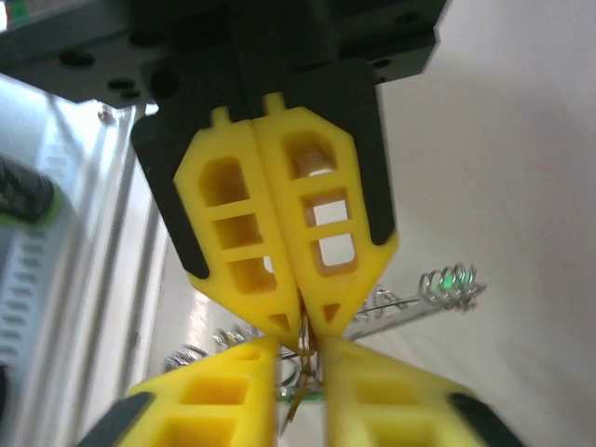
- Looking at this photo, what's the depth of the surface at [28, 323]?
- Depth: 27.5 cm.
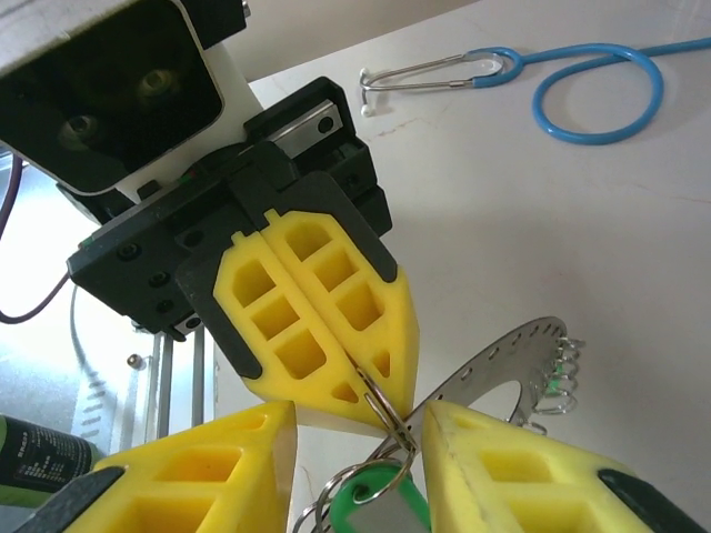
- Looking at this photo, what's the depth of the surface at [661, 137]?
- Depth: 37.3 cm.
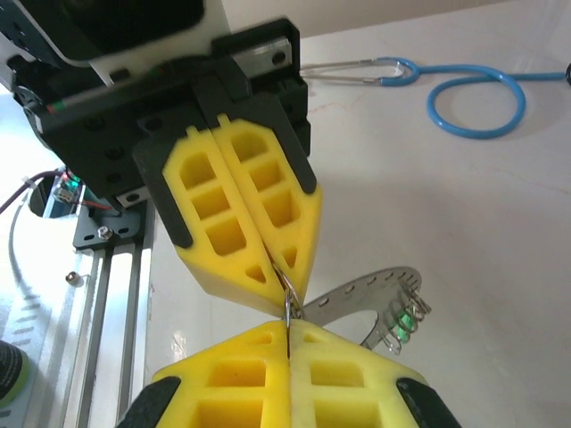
- Looking at this photo, what's the depth of the surface at [230, 282]?
- Depth: 10.5 cm.
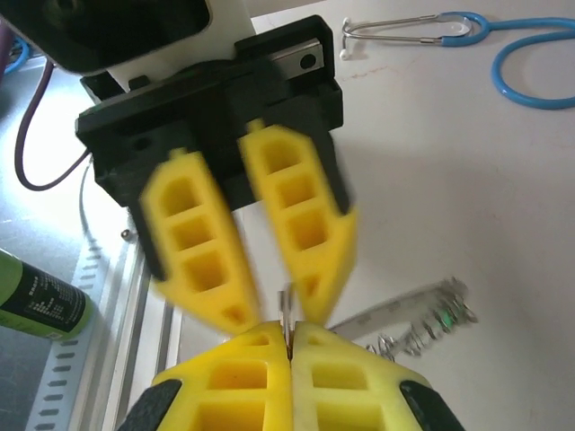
- Looking at this photo, what's the depth of the surface at [470, 245]?
- Depth: 29.4 cm.
